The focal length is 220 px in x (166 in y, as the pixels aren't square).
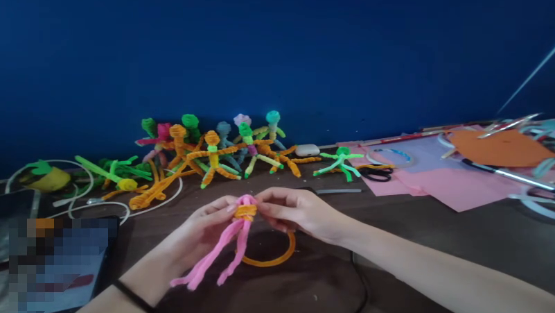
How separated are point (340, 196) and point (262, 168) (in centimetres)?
16.4

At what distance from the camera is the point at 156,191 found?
358 mm

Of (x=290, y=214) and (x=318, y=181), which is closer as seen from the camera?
(x=290, y=214)

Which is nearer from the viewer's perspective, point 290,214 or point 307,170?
point 290,214

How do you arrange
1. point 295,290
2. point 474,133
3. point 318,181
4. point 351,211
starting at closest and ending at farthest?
point 295,290 < point 351,211 < point 318,181 < point 474,133

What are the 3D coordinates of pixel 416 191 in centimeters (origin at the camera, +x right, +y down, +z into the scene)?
(23.7, 8.1, 38.7)

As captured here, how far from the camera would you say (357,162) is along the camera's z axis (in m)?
0.477

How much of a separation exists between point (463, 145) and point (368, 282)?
1.435 ft

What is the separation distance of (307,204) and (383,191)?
0.697 ft

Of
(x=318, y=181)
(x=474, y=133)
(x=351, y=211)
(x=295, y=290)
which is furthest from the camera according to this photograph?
(x=474, y=133)

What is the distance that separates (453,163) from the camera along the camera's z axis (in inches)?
18.21

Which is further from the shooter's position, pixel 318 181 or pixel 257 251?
pixel 318 181

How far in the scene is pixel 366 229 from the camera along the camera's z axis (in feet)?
0.729

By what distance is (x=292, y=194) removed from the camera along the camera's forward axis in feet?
0.825

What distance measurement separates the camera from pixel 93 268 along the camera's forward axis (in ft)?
0.769

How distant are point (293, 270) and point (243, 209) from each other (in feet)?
0.416

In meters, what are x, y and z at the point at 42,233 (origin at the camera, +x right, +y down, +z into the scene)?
(-0.331, 0.143, 0.273)

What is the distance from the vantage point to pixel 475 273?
20.0cm

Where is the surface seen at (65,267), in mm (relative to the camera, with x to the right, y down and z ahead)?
(-256, 177, 227)

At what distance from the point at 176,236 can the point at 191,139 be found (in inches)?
10.68

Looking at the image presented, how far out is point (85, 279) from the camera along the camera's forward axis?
0.727 ft

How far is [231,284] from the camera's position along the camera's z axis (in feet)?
0.761

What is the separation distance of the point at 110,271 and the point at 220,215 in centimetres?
18.3
